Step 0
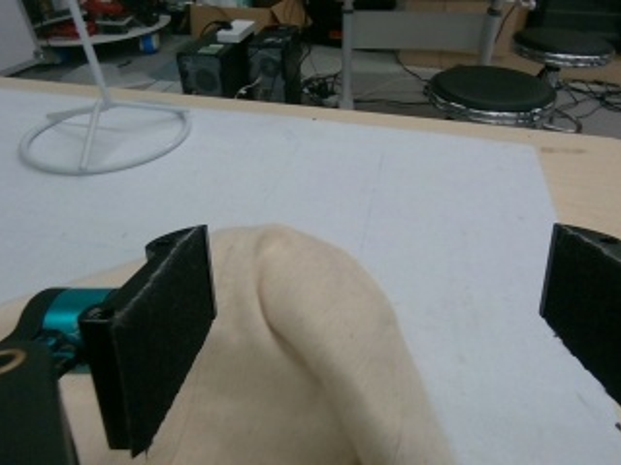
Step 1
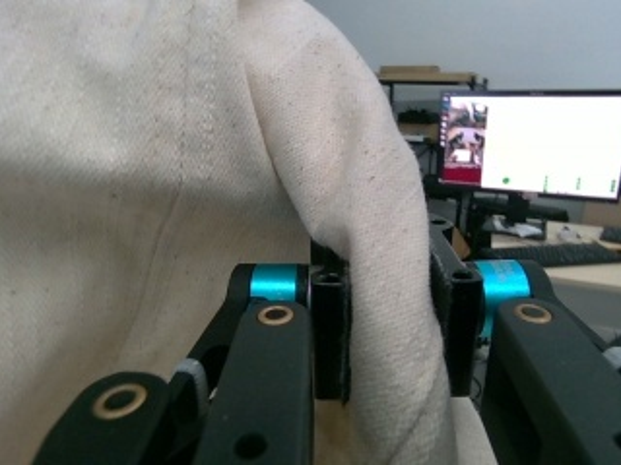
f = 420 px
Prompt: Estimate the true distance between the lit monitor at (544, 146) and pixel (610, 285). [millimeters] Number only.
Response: 531

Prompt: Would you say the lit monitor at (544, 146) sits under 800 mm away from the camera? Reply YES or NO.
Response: NO

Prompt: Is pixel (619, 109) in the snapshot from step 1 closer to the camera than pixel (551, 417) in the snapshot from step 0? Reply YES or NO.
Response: NO

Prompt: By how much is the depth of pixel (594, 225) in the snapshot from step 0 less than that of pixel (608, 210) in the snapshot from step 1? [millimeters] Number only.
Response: 1460

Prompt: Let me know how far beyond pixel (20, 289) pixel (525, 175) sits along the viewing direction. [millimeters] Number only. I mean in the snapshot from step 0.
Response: 83

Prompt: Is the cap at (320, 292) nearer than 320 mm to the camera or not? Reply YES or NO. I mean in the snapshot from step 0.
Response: YES

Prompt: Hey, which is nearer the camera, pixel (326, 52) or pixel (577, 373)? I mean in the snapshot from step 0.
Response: pixel (577, 373)

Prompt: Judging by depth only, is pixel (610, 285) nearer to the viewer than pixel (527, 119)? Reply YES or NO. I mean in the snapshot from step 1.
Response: YES

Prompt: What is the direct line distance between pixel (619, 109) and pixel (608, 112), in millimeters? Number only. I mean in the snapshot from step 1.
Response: 32

